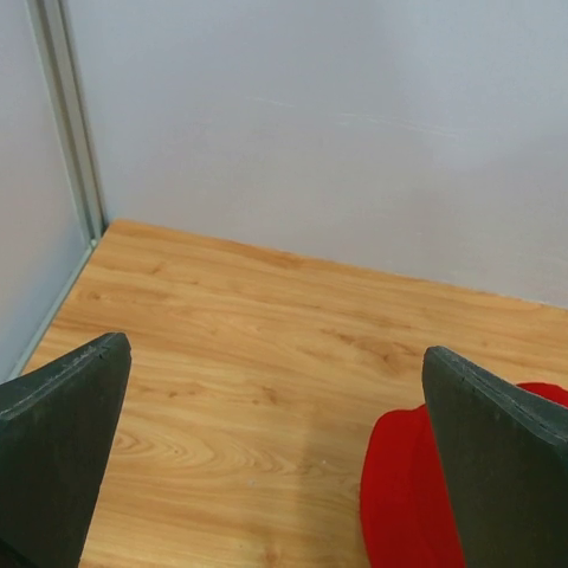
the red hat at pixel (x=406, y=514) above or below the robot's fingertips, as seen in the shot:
below
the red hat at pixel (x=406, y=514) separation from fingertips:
30.4cm
